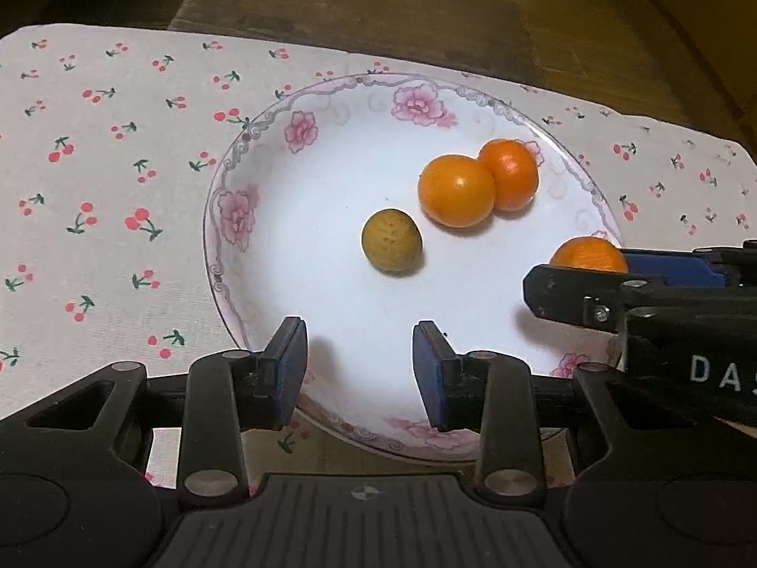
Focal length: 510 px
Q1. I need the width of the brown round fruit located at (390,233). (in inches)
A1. 1.0 inches.

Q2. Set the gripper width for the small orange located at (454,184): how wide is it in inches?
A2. 1.4 inches.

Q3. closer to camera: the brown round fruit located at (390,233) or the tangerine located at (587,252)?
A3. The tangerine.

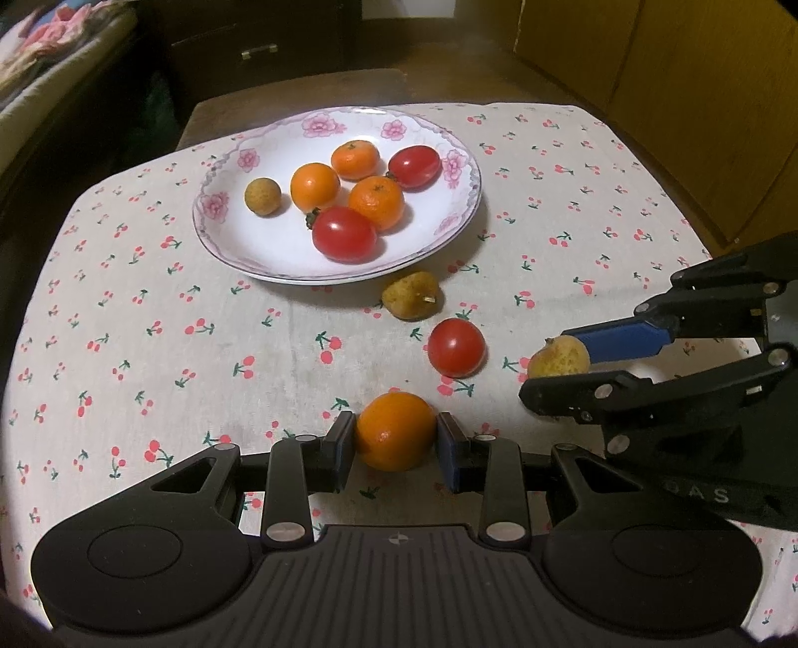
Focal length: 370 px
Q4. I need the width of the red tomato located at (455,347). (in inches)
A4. 1.1 inches.

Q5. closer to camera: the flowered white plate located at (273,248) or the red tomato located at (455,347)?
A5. The red tomato.

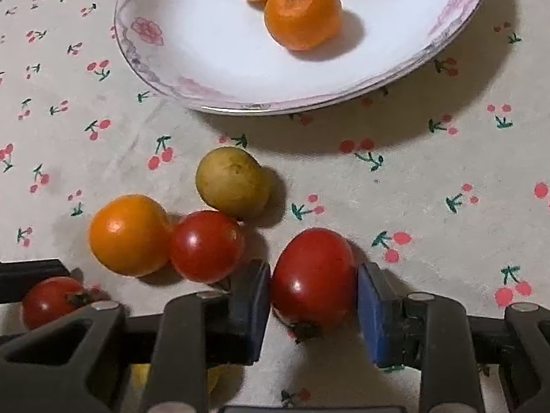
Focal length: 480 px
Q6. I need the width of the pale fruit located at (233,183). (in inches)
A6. 1.2 inches.

